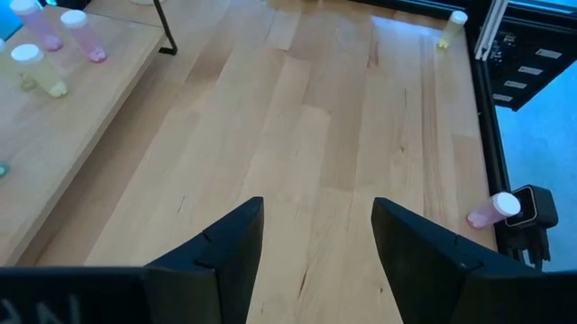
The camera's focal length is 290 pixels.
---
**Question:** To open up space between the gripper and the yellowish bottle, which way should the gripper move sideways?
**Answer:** Right.

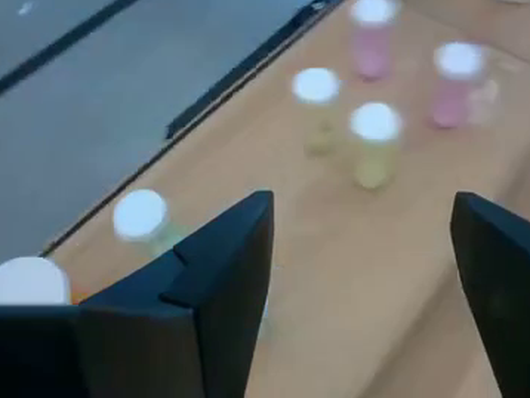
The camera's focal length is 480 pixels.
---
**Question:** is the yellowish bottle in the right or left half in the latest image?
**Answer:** Right.

